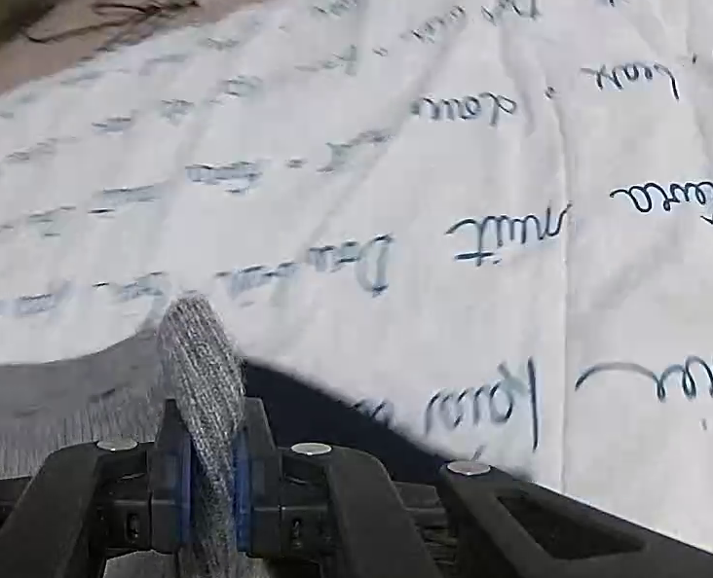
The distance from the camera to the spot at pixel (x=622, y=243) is 22.5 cm.
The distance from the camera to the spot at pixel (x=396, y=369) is 23.5 cm.
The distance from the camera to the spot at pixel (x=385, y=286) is 25.8 cm.
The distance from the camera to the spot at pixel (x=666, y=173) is 23.3 cm.
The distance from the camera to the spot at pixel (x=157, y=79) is 43.1 cm.
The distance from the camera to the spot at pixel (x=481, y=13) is 32.7 cm.
